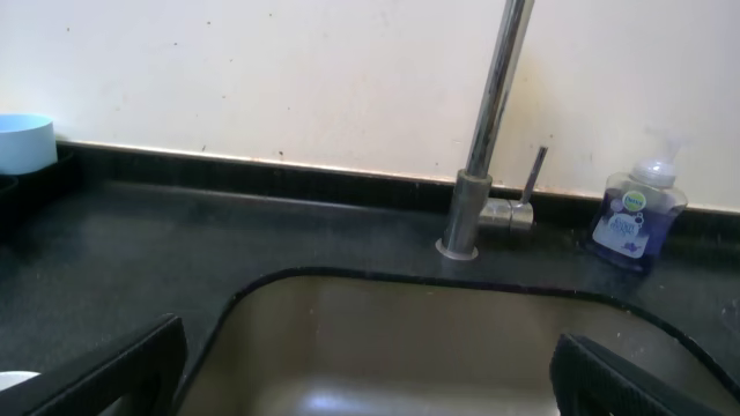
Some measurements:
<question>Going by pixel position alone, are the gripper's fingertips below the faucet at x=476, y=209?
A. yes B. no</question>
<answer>A.</answer>
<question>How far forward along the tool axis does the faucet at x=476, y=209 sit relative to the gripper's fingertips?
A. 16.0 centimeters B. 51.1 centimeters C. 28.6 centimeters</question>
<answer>C.</answer>
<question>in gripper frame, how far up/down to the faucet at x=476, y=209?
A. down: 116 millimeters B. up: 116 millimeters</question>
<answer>A.</answer>
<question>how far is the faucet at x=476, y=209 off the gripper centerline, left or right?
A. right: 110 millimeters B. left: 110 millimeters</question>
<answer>A.</answer>
